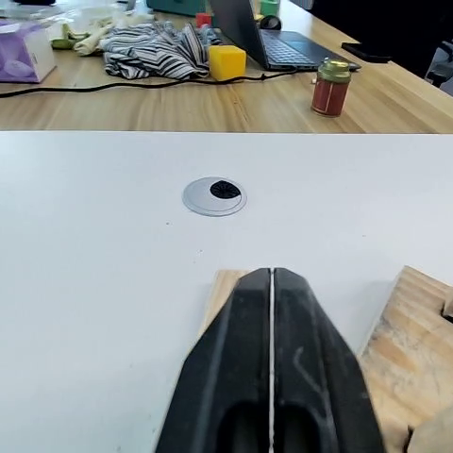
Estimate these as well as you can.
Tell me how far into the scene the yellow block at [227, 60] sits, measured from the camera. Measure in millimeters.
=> About 493 mm.
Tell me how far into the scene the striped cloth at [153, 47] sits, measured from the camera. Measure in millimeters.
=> About 474 mm.
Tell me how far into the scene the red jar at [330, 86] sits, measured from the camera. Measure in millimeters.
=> About 439 mm.
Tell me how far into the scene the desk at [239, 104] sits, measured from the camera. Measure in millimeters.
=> About 460 mm.
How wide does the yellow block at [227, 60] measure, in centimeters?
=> About 6.5 cm.
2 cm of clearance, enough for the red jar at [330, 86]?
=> No
